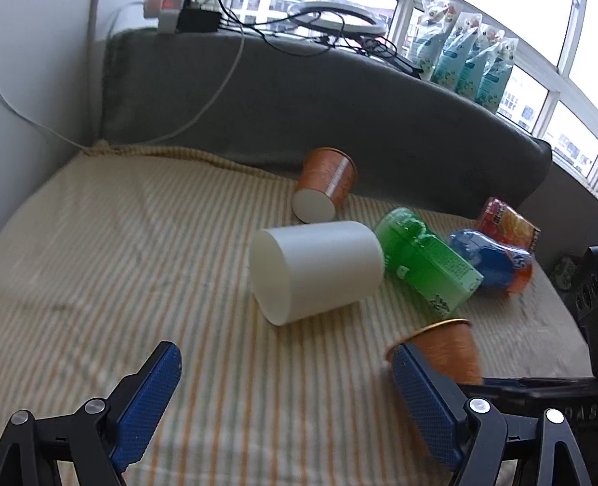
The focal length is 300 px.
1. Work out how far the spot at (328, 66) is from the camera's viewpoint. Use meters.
Roughly 0.369 meters.
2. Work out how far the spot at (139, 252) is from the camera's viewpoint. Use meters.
Roughly 0.251 meters.
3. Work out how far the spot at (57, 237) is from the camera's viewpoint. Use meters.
Roughly 0.234 meters.
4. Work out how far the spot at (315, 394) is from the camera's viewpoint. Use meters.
Roughly 0.189 meters.
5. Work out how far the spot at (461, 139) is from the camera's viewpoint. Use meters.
Roughly 0.429 meters.
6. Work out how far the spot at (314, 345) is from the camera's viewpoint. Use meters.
Roughly 0.221 meters.
